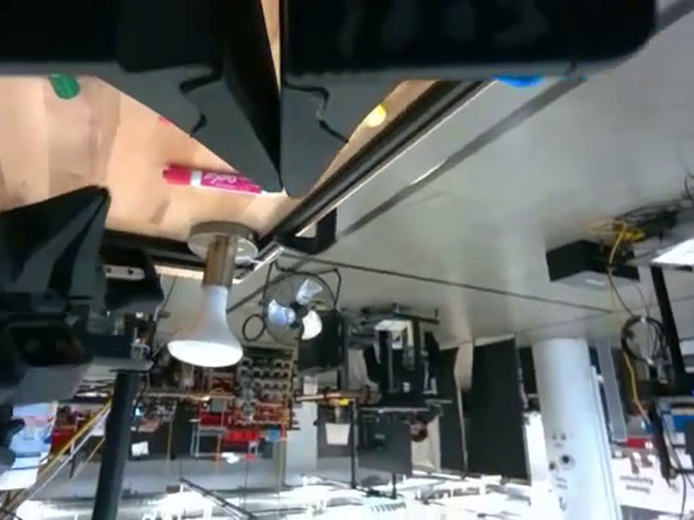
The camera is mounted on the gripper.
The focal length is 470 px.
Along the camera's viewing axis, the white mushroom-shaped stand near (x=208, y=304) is 60cm out.
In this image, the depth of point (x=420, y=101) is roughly 38cm.
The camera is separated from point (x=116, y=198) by 54cm.
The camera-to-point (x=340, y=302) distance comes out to 426cm.
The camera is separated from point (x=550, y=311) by 459cm.
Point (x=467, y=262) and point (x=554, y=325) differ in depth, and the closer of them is point (x=467, y=262).
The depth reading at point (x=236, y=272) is 73cm.
